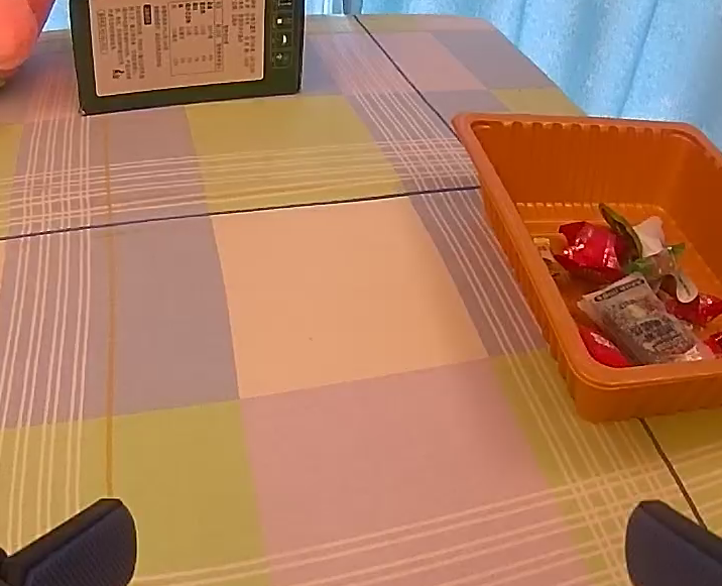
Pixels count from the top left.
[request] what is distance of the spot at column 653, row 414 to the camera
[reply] 40.6 cm
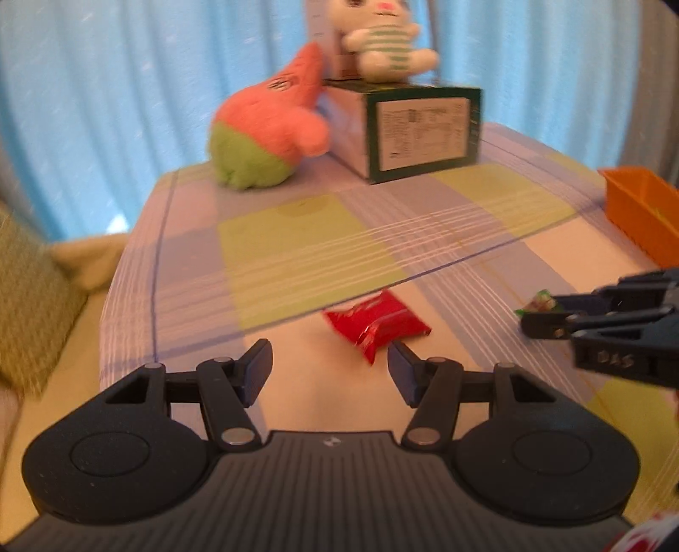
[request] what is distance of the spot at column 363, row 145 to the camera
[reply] 38.5 cm
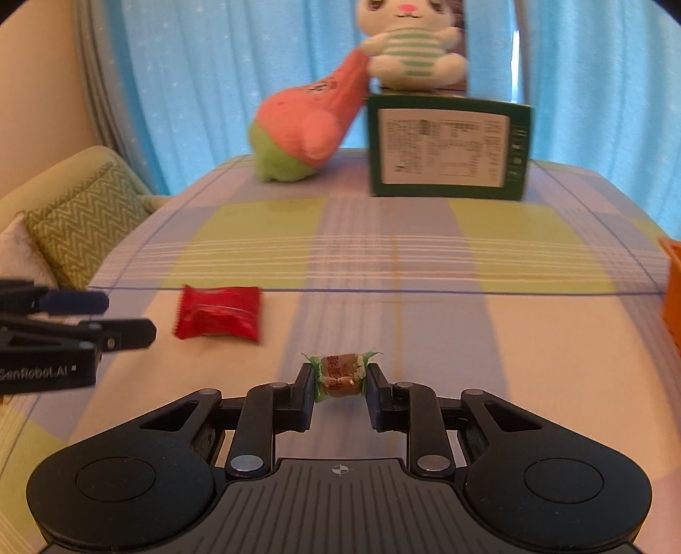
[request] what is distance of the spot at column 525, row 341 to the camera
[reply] 19.5 cm
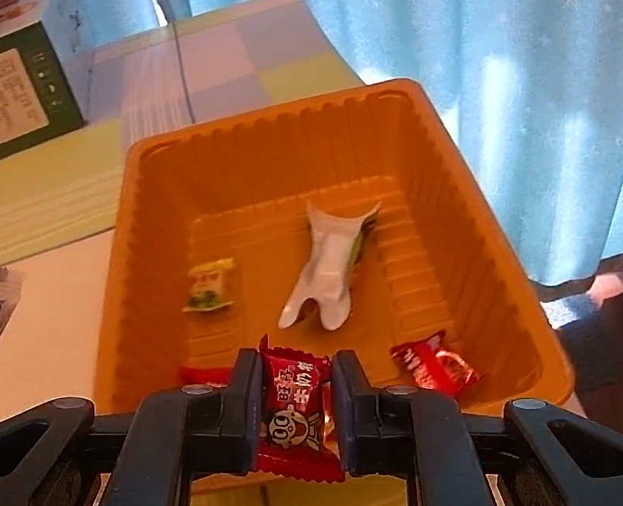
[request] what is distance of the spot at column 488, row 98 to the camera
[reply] 93.7 cm
